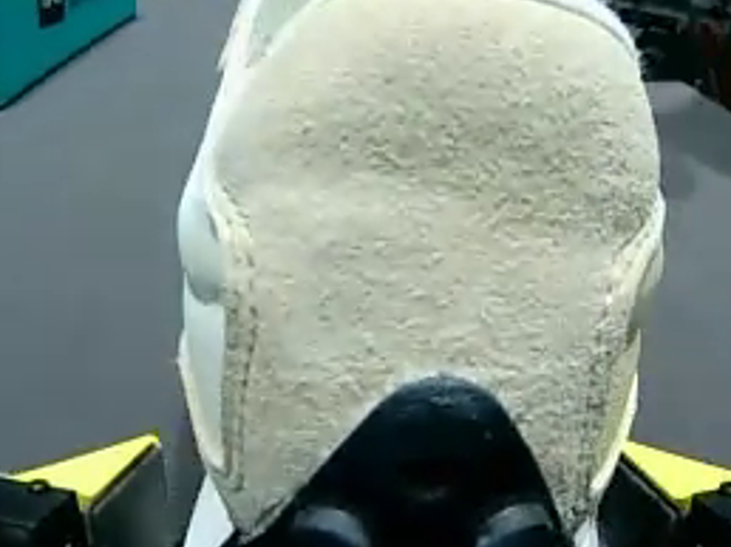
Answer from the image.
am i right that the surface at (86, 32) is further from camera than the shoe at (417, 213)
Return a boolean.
True

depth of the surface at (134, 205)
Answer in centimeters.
26.0 centimeters

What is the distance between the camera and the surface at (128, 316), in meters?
0.196 meters

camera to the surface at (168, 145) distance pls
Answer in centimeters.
31.9 centimeters

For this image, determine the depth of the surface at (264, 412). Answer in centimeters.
6.4 centimeters

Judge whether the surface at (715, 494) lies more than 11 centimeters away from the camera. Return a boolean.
False

